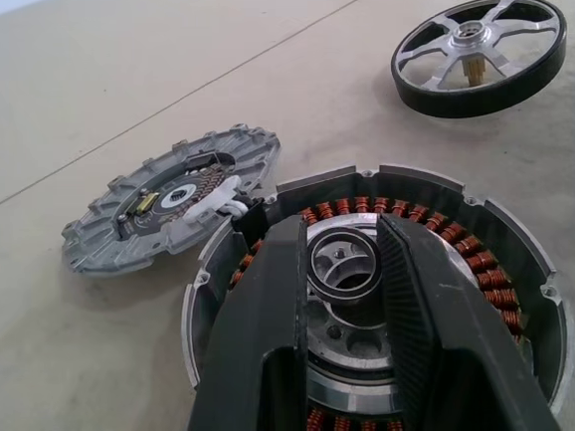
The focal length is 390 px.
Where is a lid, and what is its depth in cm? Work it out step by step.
Pixel: (146, 217)
Endpoints: (64, 261), (279, 143)
Size in the image = √((279 - 64)² + (261 - 143)²) = 245 px
Physical size ≈ 8.2 cm
Depth = focal length · physical size / size in the image = 390 · 8.2 / 245 = 13.1 cm
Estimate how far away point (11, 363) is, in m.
0.114
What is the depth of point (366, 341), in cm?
9.2
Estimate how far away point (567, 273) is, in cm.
10.8
